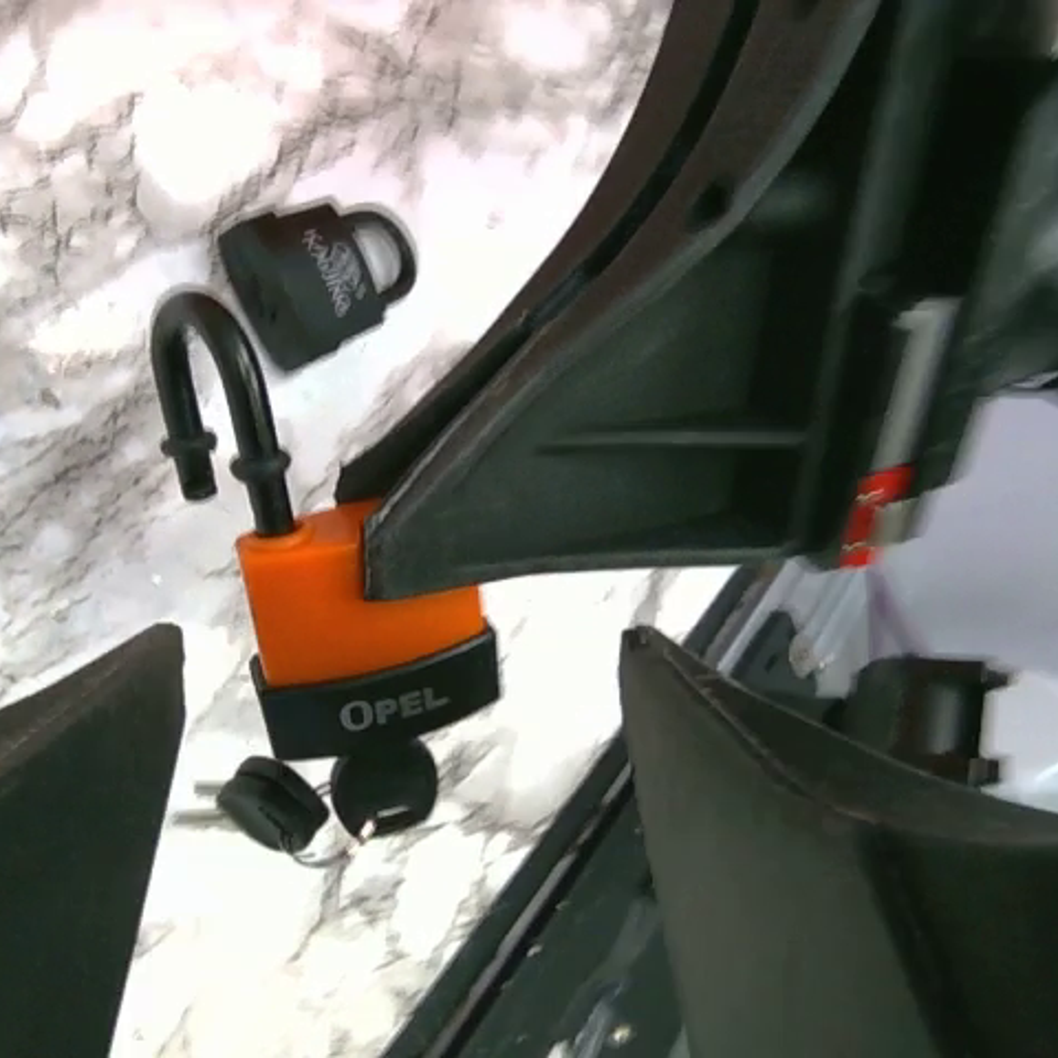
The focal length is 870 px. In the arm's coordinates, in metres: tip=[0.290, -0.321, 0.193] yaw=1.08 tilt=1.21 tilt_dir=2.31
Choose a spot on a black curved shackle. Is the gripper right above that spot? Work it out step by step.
Black curved shackle: pixel (250, 406)
Where the gripper would land: (382, 650)
Gap right in the image: about -0.029 m
Gap up in the image: about 0.038 m
Image right, in the arm's axes = (cos(yaw), sin(yaw)) = (cos(1.08), sin(1.08)) = (0.471, 0.882)
Image up, in the arm's axes = (-sin(yaw), cos(yaw)) = (-0.882, 0.471)
Move = gap right * image right + gap up * image up = -0.029 * (0.471, 0.882) + 0.038 * (-0.882, 0.471) = (-0.047, -0.008) m
New position = tip + move = (0.290, -0.321) + (-0.047, -0.008) = (0.243, -0.329) m
Distance to move = sqrt((-0.047)^2 + (-0.008)^2) = 0.048 m
Lined up (within 0.02 m)? 0.048 >= 0.02, so no
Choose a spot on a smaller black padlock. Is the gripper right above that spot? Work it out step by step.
Smaller black padlock: pixel (314, 276)
Where the gripper would land: (382, 650)
Gap right in the image: about 0.064 m (as if seen from straight overhead; perspective puts the point's pixel left of the landing spot)
Gap up in the image: about 0.148 m
Image right, in the arm's axes = (cos(yaw), sin(yaw)) = (cos(1.08), sin(1.08)) = (0.471, 0.882)
Image up, in the arm's axes = (-sin(yaw), cos(yaw)) = (-0.882, 0.471)
Move = gap right * image right + gap up * image up = 0.064 * (0.471, 0.882) + 0.148 * (-0.882, 0.471) = (-0.100, 0.126) m
New position = tip + move = (0.290, -0.321) + (-0.100, 0.126) = (0.190, -0.195) m
Distance to move = sqrt((-0.100)^2 + 0.126^2) = 0.161 m
Lined up (within 0.02 m)? 0.161 >= 0.02, so no
